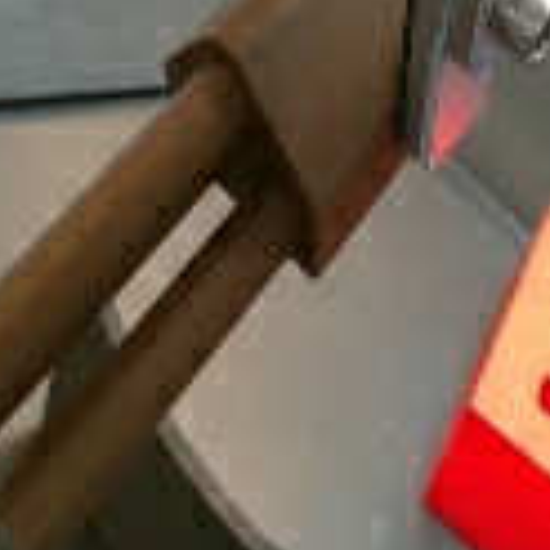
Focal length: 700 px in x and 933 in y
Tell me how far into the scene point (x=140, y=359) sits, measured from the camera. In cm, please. About 11.7 cm.
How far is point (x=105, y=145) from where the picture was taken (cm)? About 41.6 cm.
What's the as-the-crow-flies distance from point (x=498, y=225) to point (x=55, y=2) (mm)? About 353 mm.
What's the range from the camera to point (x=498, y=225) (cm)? About 55.2 cm.
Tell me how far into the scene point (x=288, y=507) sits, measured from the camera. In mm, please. About 304 mm.
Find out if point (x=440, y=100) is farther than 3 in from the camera Yes.
